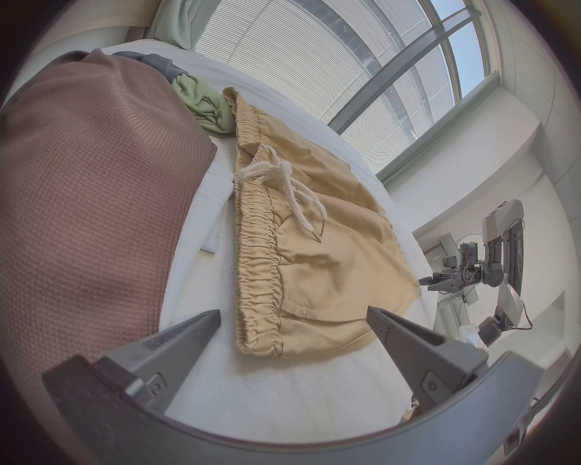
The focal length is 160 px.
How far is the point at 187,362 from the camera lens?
0.161 ft

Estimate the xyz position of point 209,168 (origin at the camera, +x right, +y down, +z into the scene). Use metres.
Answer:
(-0.076, -0.060, 0.132)

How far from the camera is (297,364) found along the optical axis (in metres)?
0.094

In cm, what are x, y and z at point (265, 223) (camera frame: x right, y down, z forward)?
(-2.0, -0.8, 12.8)

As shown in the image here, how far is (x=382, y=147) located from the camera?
151.5cm

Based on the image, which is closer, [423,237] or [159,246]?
[159,246]

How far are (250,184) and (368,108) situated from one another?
162.3cm

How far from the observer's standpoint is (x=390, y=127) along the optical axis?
1.298 m

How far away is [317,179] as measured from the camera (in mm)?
235

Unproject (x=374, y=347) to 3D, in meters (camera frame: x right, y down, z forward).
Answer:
(0.102, 0.140, 0.148)

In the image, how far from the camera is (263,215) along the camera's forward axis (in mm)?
131

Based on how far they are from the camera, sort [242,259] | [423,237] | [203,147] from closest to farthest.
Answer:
[242,259] → [203,147] → [423,237]

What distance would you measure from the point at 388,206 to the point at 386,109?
120.3cm

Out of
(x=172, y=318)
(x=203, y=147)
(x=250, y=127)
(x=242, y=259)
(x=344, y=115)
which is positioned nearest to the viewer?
(x=172, y=318)

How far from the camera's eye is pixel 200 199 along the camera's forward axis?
10.8 cm

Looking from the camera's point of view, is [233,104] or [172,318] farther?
[233,104]

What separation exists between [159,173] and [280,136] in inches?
6.52

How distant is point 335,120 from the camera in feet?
4.076

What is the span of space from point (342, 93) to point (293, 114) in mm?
1006

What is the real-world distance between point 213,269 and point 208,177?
79 millimetres

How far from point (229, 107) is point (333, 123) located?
1.458 metres

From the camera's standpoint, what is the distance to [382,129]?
4.324 feet

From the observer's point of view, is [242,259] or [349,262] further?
[349,262]
